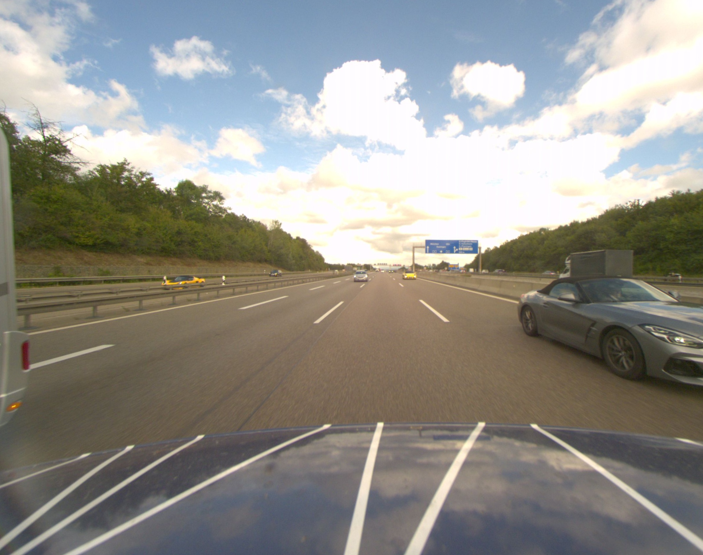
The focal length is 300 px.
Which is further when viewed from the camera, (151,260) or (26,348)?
(151,260)

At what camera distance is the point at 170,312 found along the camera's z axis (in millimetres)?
13557

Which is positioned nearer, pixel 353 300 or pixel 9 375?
pixel 9 375

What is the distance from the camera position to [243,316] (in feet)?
38.1

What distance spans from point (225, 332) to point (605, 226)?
313ft

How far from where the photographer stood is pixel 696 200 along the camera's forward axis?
1941 inches

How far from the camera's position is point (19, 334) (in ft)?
8.32

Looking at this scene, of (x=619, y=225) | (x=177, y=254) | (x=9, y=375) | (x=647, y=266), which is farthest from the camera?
(x=619, y=225)

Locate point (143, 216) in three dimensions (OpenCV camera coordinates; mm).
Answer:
(-32259, -9620, 50342)

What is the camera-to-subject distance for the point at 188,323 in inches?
411

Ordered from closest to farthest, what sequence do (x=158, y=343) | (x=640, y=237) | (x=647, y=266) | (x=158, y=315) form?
(x=158, y=343) → (x=158, y=315) → (x=647, y=266) → (x=640, y=237)

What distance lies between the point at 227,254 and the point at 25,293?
60626mm

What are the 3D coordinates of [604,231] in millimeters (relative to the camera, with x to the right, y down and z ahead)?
(60526, -11005, 65470)

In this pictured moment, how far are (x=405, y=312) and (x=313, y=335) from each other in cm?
479

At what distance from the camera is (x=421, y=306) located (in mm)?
13253

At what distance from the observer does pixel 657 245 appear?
50788 mm

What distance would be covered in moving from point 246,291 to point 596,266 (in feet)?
101

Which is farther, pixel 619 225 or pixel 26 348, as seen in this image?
pixel 619 225

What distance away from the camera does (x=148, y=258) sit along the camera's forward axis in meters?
40.6

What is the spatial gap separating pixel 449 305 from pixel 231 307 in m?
10.2

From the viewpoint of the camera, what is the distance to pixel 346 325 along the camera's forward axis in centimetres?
900

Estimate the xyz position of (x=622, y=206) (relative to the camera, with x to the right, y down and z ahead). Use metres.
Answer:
(71.33, -18.60, 71.49)

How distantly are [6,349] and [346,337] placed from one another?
220 inches
